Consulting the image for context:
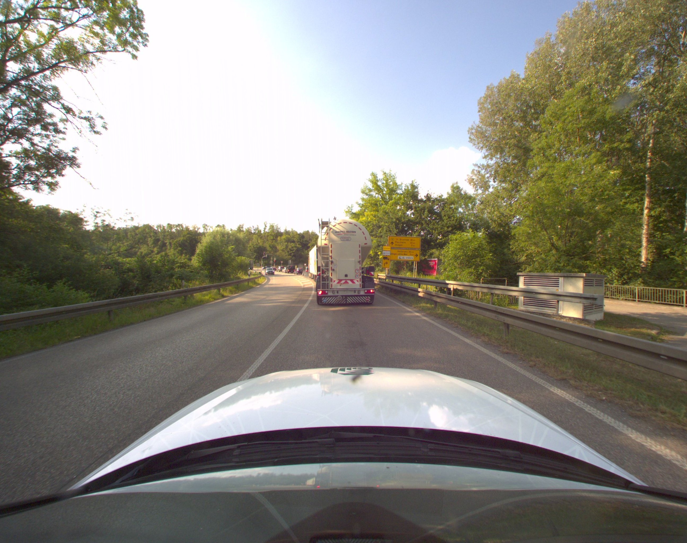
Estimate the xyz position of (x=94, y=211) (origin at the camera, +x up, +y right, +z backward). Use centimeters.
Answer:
(451, -1983, -2011)

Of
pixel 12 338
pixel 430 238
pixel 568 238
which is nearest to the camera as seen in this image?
pixel 12 338

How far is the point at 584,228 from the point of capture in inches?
445

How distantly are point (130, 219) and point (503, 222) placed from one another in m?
38.1

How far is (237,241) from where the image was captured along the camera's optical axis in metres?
51.3

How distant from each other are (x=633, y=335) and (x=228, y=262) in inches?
937

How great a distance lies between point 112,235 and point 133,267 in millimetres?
3330

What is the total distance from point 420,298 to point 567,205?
7.44 metres

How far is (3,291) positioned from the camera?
8.49m

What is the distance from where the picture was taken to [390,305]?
421 inches

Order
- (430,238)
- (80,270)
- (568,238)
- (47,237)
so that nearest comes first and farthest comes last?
(568,238) → (47,237) → (80,270) → (430,238)

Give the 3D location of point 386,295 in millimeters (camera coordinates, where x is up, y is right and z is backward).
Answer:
(-1439, 2204, -14809)

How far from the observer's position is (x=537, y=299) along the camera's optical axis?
401 inches

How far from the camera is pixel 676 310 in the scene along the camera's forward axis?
14725mm

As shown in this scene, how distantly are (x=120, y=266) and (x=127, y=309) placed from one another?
19884 mm

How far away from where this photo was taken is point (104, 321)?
278 inches

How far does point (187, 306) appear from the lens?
10.9 metres

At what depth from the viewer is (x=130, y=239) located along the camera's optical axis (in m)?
22.0

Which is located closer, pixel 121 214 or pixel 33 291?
pixel 33 291

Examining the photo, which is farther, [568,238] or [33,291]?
[568,238]

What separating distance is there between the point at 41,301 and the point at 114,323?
15.2 feet

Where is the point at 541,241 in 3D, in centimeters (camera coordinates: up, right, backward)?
(145, 992, -1323)
